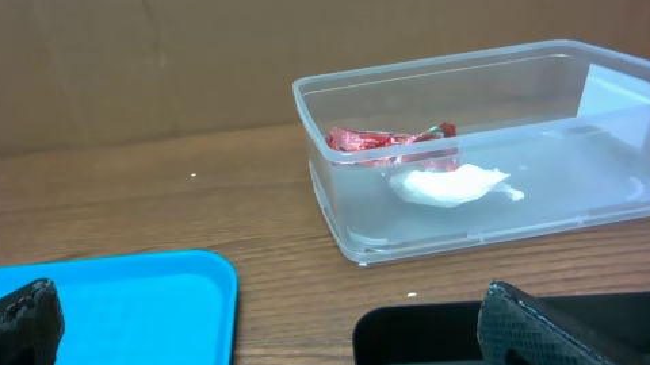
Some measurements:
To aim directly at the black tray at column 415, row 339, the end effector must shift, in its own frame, down.
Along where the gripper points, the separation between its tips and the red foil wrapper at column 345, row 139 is 29 centimeters.
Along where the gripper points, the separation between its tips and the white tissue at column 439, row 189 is 22 centimeters.
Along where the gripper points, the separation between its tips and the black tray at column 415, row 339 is 12 centimeters.
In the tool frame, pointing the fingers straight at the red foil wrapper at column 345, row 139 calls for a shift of 7 centimeters to the right and 9 centimeters down.
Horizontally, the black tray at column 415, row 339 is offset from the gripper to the right.
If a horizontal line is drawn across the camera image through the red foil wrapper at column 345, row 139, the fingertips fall below it.
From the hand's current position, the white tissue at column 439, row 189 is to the right.
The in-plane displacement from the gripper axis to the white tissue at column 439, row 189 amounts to 13 centimeters to the right and 10 centimeters down.
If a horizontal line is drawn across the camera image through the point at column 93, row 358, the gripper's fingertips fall above it.
